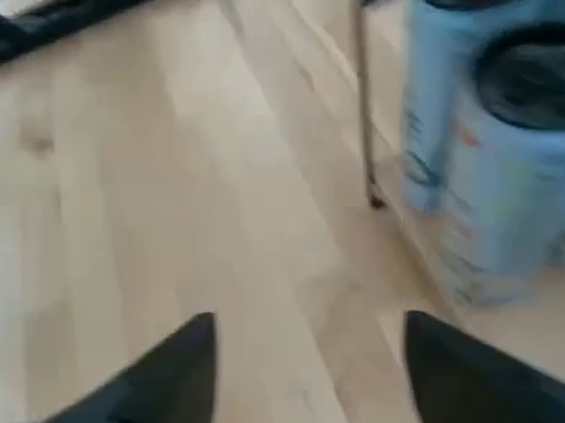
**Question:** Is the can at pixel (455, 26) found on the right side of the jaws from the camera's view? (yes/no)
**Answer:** yes

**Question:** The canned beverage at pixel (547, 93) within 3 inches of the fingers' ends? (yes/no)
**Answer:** no

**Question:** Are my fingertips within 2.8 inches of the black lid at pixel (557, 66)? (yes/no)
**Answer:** no

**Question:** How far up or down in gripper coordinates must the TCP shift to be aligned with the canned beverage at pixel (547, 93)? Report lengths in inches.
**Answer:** Go 2.0 inches up.

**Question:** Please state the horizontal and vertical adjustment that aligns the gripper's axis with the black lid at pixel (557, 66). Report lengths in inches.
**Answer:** You'd move 4.0 inches right and 2.4 inches up.

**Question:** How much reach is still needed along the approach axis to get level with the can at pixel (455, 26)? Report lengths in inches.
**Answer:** Estimated 4.8 inches.

